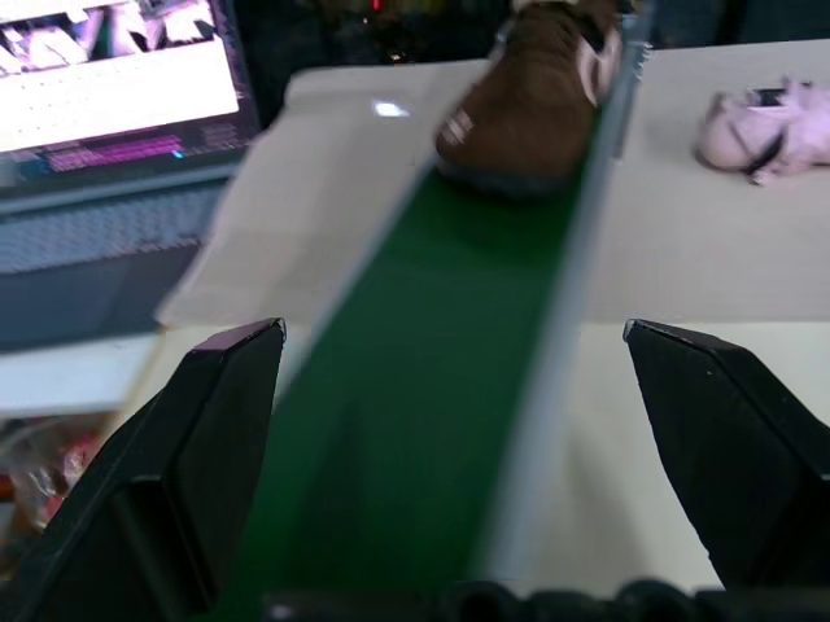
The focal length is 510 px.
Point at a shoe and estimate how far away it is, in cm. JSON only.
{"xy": [531, 96], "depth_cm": 22.8}
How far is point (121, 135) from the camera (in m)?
0.49
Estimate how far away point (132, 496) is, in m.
0.06
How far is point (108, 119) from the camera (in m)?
0.49
